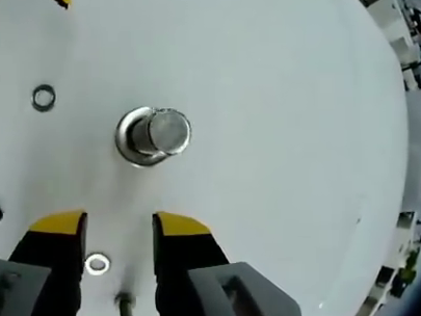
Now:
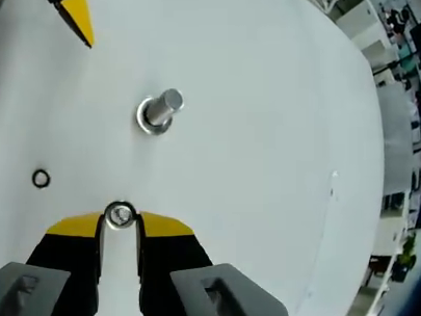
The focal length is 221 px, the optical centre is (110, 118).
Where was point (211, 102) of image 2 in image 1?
[234, 108]
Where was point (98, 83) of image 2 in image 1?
[69, 79]
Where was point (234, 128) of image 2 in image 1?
[262, 145]
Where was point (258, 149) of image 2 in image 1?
[288, 172]
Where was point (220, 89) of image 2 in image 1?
[248, 89]
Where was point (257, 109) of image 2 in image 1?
[292, 118]
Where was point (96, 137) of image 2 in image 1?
[62, 158]
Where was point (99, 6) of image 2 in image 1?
out of view
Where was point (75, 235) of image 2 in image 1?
on the gripper
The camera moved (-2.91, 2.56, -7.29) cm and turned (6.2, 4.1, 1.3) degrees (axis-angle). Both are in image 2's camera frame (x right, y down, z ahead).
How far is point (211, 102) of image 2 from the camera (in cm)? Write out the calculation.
Match in image 1: (234, 108)
Lens distortion: too large to triangulate
Depth by eye ≈ 23.8 cm
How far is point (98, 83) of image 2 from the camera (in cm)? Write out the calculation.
Match in image 1: (69, 79)
Lens distortion: small
Corrected for the turn = (69, 79) rotated by (-6.2, -4.1, -1.3) degrees = (52, 104)
Parallax in x = 52 - 98 = -46 px
Pixels from centre = 52 - 110 = -58 px
Depth = (focal length * move right - pixels from centre * move ahead) / parallax = (221 * (-2.91) - (-58) * (-7.29)) / (-46) = (-643.11 - 422.82) / (-46) = -1065.93 / (-46) = 23.2 cm
